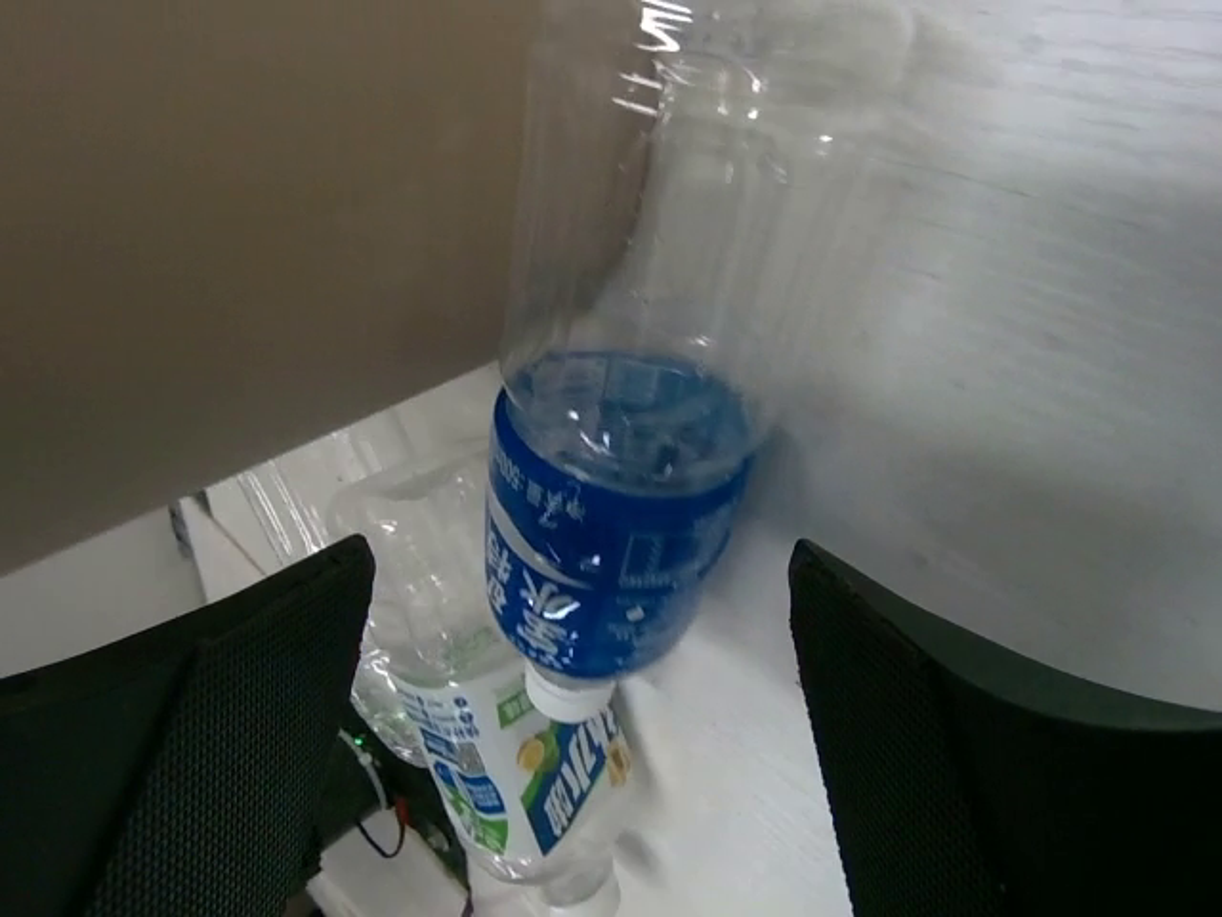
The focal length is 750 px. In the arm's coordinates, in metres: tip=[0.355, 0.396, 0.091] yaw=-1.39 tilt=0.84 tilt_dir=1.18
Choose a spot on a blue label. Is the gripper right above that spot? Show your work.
Blue label: at (596, 568)
Where the gripper would land: (646, 515)
Offset right in the image ≈ -0.010 m
Offset up in the image ≈ -0.015 m
Image right, in the arm's axes = (cos(yaw), sin(yaw)) = (cos(-1.39), sin(-1.39)) = (0.180, -0.984)
Image up, in the arm's axes = (-sin(yaw), cos(yaw)) = (0.984, 0.180)
Move = offset right * image right + offset up * image up = -0.010 * (0.180, -0.984) + (-0.015) * (0.984, 0.180) = (-0.017, 0.007) m
Goal = tip + move = (0.355, 0.396) + (-0.017, 0.007) = (0.338, 0.403) m
Distance to move = sqrt((-0.017)^2 + 0.007^2) = 0.018 m
Lined up (within 0.02 m)? 0.018 < 0.02, so yes
